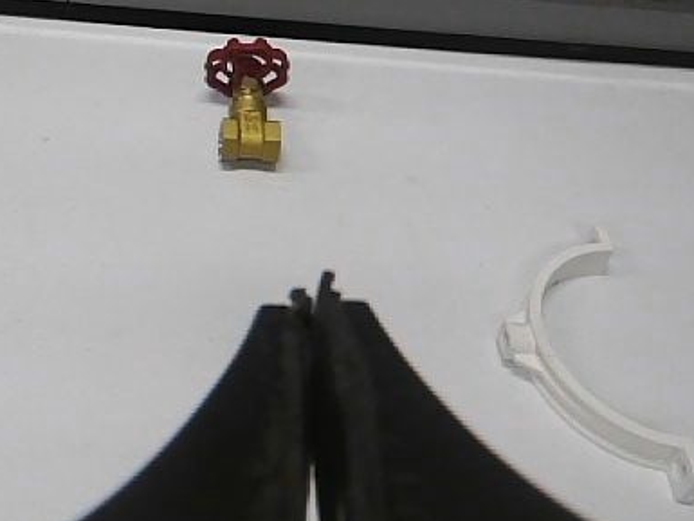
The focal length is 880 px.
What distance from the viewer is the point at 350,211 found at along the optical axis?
501 millimetres

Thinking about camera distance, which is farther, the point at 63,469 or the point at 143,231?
the point at 143,231

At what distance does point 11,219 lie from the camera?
451 millimetres

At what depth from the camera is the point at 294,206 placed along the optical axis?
1.628 ft

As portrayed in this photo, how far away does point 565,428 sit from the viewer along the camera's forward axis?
433mm

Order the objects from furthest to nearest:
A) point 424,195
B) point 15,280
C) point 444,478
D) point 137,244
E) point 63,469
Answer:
1. point 424,195
2. point 137,244
3. point 15,280
4. point 63,469
5. point 444,478

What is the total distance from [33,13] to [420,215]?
293 mm

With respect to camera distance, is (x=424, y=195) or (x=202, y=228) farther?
(x=424, y=195)

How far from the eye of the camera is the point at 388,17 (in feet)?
1.990

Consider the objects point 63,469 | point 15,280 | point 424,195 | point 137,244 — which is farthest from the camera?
point 424,195

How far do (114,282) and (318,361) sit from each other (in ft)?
1.103

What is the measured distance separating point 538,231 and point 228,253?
0.599 ft

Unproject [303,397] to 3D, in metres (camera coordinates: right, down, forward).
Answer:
(-0.005, 0.015, 0.103)

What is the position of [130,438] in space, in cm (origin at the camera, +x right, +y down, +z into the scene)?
(-9.2, 7.5, 38.6)

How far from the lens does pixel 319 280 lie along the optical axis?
1.507 ft

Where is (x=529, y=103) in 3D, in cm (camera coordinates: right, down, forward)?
(12.4, -10.7, 60.1)

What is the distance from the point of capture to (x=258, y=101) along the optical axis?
51.1 cm

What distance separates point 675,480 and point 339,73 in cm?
31.6

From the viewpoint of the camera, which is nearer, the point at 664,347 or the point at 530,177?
the point at 664,347

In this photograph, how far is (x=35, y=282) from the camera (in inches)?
16.86

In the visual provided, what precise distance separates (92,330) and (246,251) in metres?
0.091

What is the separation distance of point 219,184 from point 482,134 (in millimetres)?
181

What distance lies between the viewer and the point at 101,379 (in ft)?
1.318
